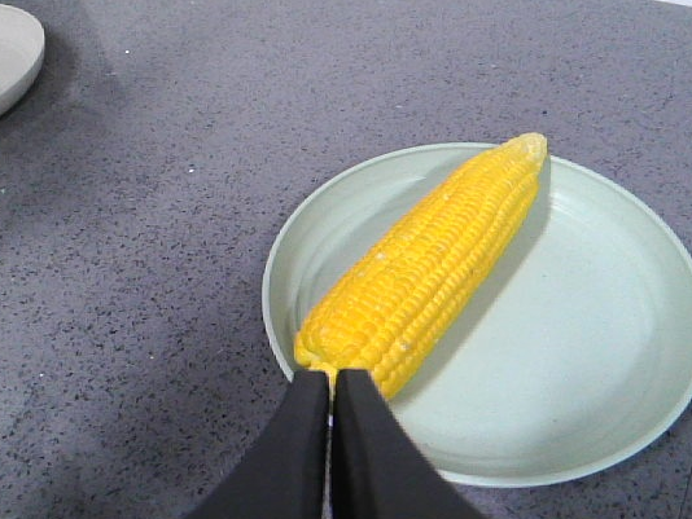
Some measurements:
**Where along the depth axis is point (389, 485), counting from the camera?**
0.079 meters

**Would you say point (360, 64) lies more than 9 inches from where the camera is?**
yes

